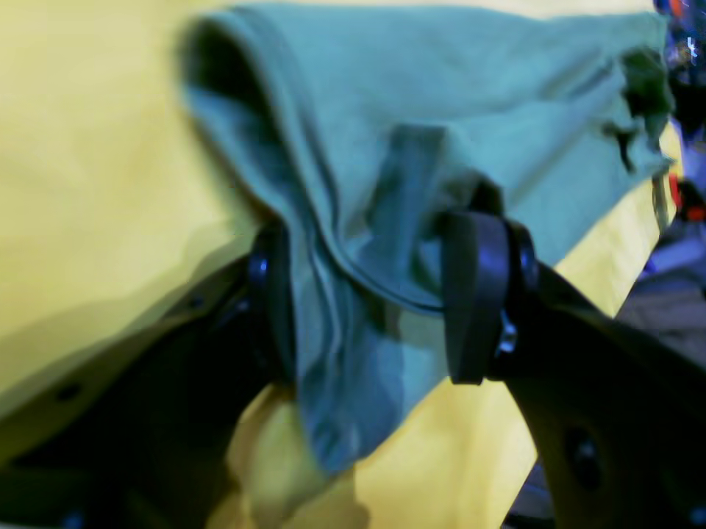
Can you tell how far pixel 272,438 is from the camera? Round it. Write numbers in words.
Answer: eleven centimetres
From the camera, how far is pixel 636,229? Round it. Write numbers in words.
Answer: thirty-eight centimetres
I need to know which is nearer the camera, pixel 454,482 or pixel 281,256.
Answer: pixel 281,256
